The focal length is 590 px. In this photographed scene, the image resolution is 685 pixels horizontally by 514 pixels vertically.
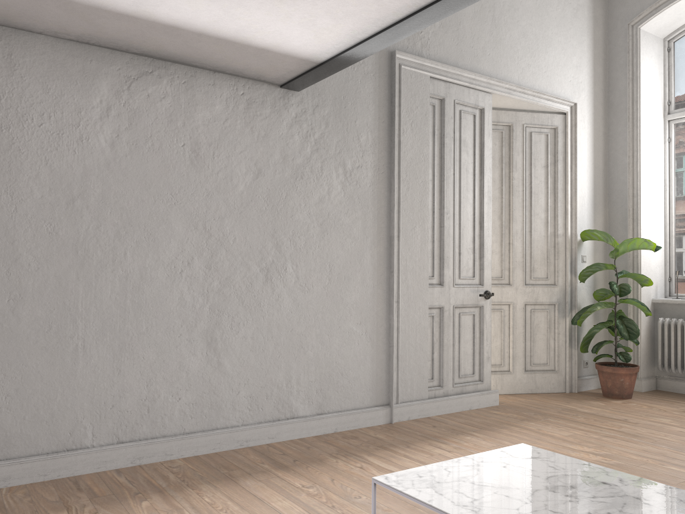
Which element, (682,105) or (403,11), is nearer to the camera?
(403,11)

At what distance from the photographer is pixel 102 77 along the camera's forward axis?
11.4 ft

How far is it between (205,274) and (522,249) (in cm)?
337

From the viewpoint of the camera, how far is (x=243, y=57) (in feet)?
11.9

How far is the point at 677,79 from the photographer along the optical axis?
20.7 feet

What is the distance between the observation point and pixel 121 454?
11.4ft

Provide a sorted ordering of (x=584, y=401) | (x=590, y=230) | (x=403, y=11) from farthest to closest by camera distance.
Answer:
(x=590, y=230) → (x=584, y=401) → (x=403, y=11)

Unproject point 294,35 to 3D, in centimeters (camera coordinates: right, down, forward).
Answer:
(-27, -125, 328)

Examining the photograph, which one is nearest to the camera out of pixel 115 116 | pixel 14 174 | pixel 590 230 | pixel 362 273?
pixel 14 174

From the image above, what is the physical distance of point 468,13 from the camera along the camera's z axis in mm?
5220

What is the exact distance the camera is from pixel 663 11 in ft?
19.5

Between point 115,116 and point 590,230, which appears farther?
point 590,230

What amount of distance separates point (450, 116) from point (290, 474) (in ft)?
10.6

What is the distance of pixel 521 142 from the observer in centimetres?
590

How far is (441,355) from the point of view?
16.4 ft

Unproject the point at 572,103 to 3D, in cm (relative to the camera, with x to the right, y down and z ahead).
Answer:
(232, -160, 600)

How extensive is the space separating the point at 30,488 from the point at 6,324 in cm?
88

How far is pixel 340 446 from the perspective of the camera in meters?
3.96

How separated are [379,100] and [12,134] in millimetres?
2588

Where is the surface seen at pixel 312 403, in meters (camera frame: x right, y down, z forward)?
(-0.21, 1.01, 4.25)

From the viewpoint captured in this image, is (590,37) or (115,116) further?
(590,37)

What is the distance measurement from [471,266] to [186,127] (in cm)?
275

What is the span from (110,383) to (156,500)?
2.66 ft
